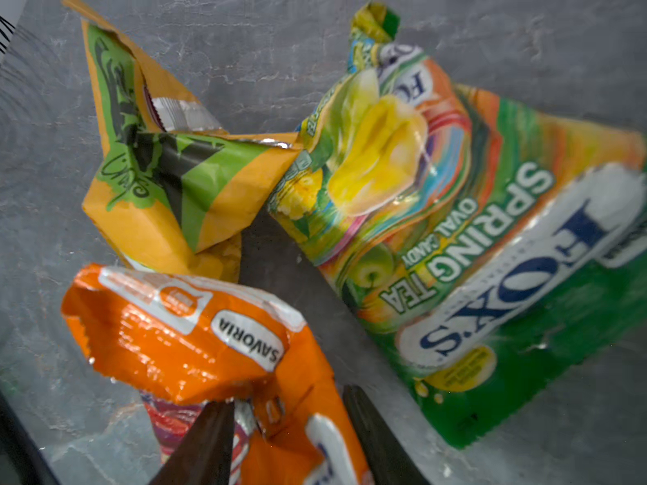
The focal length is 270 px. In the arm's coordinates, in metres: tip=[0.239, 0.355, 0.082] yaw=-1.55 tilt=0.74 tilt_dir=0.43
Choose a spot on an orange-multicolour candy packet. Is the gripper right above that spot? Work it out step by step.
Orange-multicolour candy packet: pixel (179, 339)
Where the gripper would land: (329, 362)
Gap right in the image ≈ -0.019 m
Gap up in the image ≈ 0.021 m
Image right, in the arm's axes = (cos(yaw), sin(yaw)) = (cos(-1.55), sin(-1.55)) = (0.021, -1.000)
Image up, in the arm's axes = (-sin(yaw), cos(yaw)) = (1.000, 0.021)
Move = gap right × image right + gap up × image up = -0.019 × (0.021, -1.000) + 0.021 × (1.000, 0.021) = (0.021, 0.019) m
Goal = tip + move = (0.239, 0.355) + (0.021, 0.019) = (0.260, 0.374) m
Distance to move = √(0.021² + 0.019²) = 0.028 m
Lined up (within 0.02 m)? 0.028 ≥ 0.02, so no
